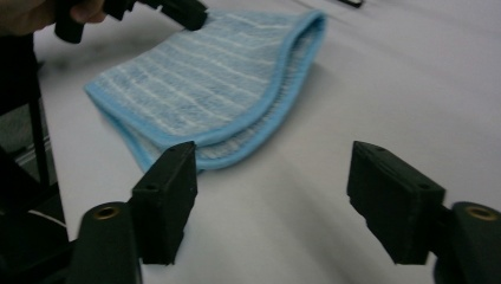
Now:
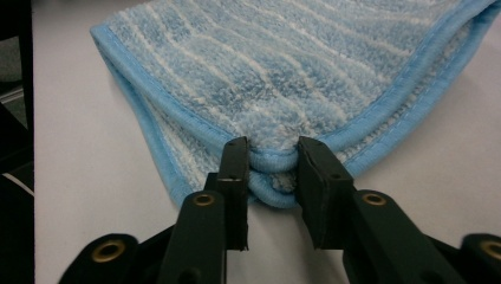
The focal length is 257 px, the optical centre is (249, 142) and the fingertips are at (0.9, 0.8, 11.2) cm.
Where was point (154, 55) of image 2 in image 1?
[124, 94]
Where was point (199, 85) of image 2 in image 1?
[153, 109]
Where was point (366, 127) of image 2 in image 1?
[260, 111]
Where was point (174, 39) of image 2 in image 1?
[137, 83]
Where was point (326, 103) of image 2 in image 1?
[234, 106]
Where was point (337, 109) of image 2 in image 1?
[241, 107]
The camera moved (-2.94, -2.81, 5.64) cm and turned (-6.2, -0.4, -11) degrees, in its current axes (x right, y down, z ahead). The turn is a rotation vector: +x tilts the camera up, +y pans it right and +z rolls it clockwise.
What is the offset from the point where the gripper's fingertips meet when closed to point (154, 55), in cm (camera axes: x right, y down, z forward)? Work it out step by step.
In image 1: (124, 94)
Lens distortion: small, but the parallax is too slight for a reliable depth
Depth by eye ~ 13.6 cm
Right of the camera = (x - centre x) * depth / focal length = (154 - 249) * 13.6 / 257 = -5.0 cm
Down from the camera = (y - centre y) * depth / focal length = (55 - 142) * 13.6 / 257 = -4.6 cm
From the fingertips = (right, down, depth) - fingertips = (-5.0, -4.6, 13.6) - (0.9, 0.8, 11.2) = (-5.9, -5.4, 2.4) cm
Would the fingertips close on that exact spot? no
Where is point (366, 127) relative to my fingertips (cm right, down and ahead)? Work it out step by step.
In image 1: (260, 111)
Lens distortion: small
With the camera's turn undone = (260, 111) rotated by (6.2, 0.4, 11) degrees = (271, 85)
Parallax in x = 271 - 366 = -95 px
Pixels from centre = 271 - 249 = 22 px
Depth = (focal length * move right - pixels from centre * move ahead) / parallax = (257 * (-2.94) - 22 * 5.64) / (-95) = (-755.58 - 124.08) / (-95) = -879.66 / (-95) = 9.3 cm
Right of the camera = (x - centre x) * depth / focal length = (366 - 249) * 9.3 / 257 = 4.2 cm
Down from the camera = (y - centre y) * depth / focal length = (127 - 142) * 9.3 / 257 = -0.5 cm
From the fingertips = (right, down, depth) - fingertips = (4.2, -0.5, 9.3) - (0.9, 0.8, 11.2) = (3.3, -1.3, -1.9) cm
Would the fingertips close on that exact spot? no
